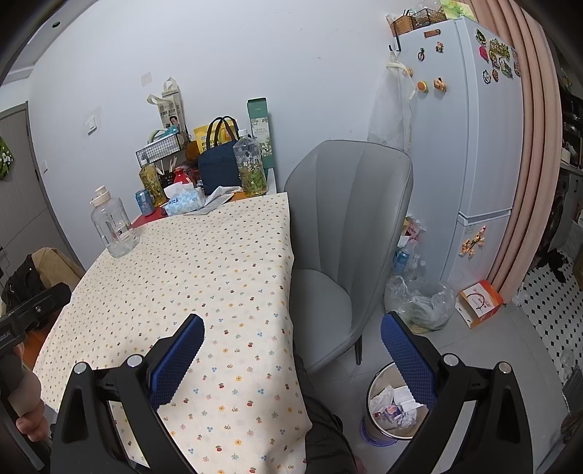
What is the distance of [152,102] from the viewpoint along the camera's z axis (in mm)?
680

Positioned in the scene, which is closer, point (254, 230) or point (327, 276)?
point (254, 230)

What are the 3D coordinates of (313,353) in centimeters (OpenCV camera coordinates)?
(6.1, 28.0, 56.2)

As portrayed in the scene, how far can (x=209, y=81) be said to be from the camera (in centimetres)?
80.5

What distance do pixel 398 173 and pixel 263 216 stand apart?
1.191 ft

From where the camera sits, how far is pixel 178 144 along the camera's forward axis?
864 millimetres

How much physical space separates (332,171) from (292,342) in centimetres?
52.5

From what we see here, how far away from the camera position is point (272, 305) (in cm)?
34.4

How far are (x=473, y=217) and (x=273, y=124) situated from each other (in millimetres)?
1020

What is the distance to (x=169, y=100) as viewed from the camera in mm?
747

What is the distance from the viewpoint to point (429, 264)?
1.051 meters

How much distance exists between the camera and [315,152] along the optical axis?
2.317 ft

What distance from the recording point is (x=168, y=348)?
75mm

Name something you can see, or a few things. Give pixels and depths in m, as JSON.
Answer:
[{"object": "grey chair", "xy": [350, 233], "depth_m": 0.646}, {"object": "bin", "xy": [395, 408], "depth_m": 0.536}]

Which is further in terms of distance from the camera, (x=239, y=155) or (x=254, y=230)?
(x=239, y=155)

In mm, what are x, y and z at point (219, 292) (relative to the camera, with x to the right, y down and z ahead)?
(-129, 76, 381)

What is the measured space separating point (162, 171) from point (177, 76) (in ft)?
1.689

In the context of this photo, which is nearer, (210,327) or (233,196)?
(210,327)
